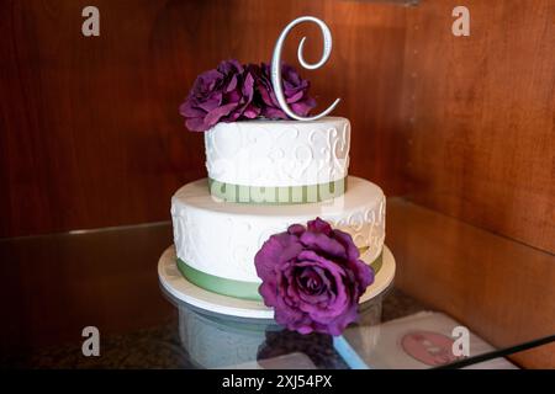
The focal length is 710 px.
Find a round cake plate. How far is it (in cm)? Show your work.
Position in the image: (244, 304)
Edge pixels: (165, 289), (387, 287)
Span in pixels = √((387 - 165)² + (289 - 287)²) = 222 px
Physical span ≈ 25.8 cm
Depth = focal length × physical span / span in pixels = 710 × 25.8 / 222 = 82.5 cm
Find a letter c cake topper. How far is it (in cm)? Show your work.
Position in the image: (302, 63)
Edge pixels: (294, 118), (306, 16)
Span in pixels = √((306 - 294)² + (118 - 16)²) = 103 px
Physical span ≈ 11.7 cm
Depth = focal length × physical span / span in pixels = 710 × 11.7 / 103 = 80.7 cm
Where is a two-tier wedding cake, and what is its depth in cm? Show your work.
Position in the image: (275, 200)
Edge pixels: (226, 62), (322, 330)
Span in pixels = √((322 - 226)² + (330 - 62)²) = 285 px
Physical span ≈ 32.6 cm
Depth = focal length × physical span / span in pixels = 710 × 32.6 / 285 = 81.2 cm
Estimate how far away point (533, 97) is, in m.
0.951
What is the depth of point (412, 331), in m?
0.807
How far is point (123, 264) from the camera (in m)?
0.959
